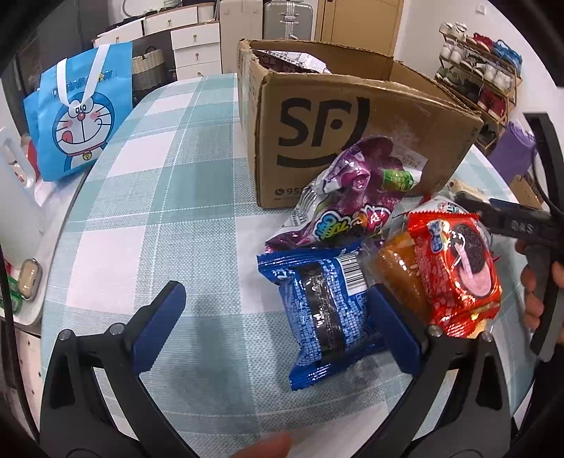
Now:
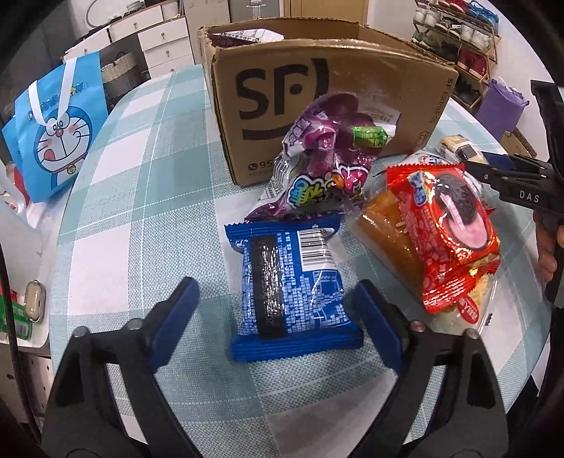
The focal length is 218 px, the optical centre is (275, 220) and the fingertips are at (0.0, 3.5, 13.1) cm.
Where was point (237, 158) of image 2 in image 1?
[266, 181]
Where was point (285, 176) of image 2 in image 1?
[311, 207]
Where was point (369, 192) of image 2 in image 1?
[388, 233]
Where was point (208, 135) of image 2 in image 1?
[234, 150]
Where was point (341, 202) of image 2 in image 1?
[360, 238]
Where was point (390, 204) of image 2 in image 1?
[406, 247]
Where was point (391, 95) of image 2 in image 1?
[420, 139]
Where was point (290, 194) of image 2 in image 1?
[317, 227]
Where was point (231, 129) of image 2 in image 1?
[267, 153]
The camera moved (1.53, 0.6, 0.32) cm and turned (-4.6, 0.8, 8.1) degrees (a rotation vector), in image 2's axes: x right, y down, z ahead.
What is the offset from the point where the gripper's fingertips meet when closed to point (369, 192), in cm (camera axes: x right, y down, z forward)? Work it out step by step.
Match in image 1: (388, 233)
Lens distortion: too large to triangulate
Depth by eye ≈ 15.6 cm
Right of the camera ≈ 7.2 cm
Down from the camera ≈ -2.2 cm
Offset = (right, down, depth) - fingertips = (7.2, -2.2, 15.6) - (0.0, 3.5, 13.1) = (7.2, -5.7, 2.5) cm
Would the fingertips close on that exact spot? no
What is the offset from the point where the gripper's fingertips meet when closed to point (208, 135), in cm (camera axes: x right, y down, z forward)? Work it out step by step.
Match in image 1: (234, 150)
Lens distortion: too large to triangulate
Depth by eye ≈ 24.7 cm
Right of the camera ≈ -8.4 cm
Down from the camera ≈ -10.6 cm
Offset = (right, down, depth) - fingertips = (-8.4, -10.6, 24.7) - (0.0, 3.5, 13.1) = (-8.4, -14.1, 11.6) cm
Would the fingertips close on that exact spot? no
